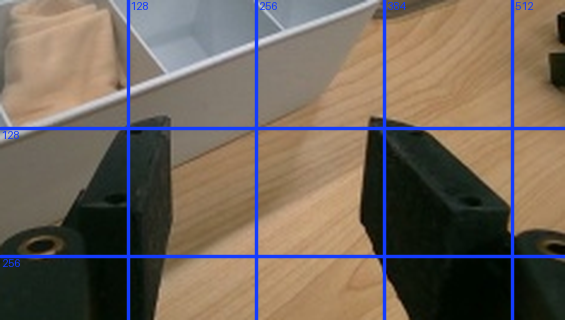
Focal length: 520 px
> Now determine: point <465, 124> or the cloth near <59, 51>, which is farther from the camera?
Point <465, 124> is deeper.
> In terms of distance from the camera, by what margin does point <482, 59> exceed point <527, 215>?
Depth difference is 70mm.
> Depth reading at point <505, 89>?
It's roughly 348mm from the lens.
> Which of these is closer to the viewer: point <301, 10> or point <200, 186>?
Point <200, 186> is closest.
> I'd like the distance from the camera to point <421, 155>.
Approximately 89mm.
